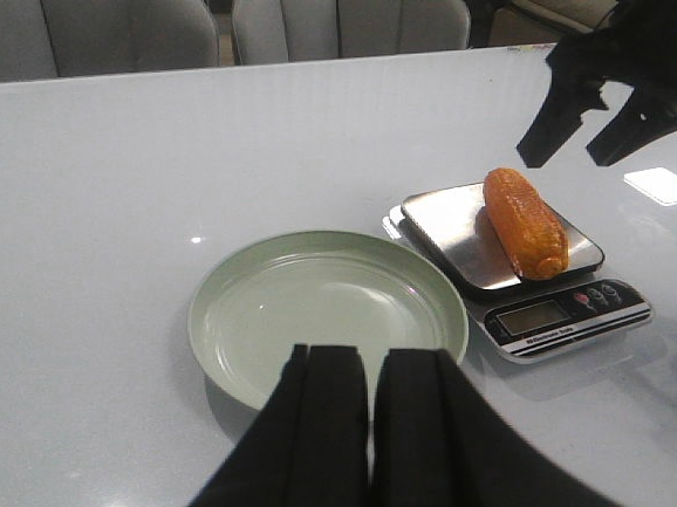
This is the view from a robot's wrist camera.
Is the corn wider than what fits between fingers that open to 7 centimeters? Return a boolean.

False

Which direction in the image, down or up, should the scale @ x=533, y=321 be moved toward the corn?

Up.

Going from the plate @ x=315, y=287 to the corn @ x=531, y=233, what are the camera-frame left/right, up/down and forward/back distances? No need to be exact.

Right: 16 centimeters / up: 4 centimeters / back: 3 centimeters.

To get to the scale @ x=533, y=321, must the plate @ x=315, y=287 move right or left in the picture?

Right.

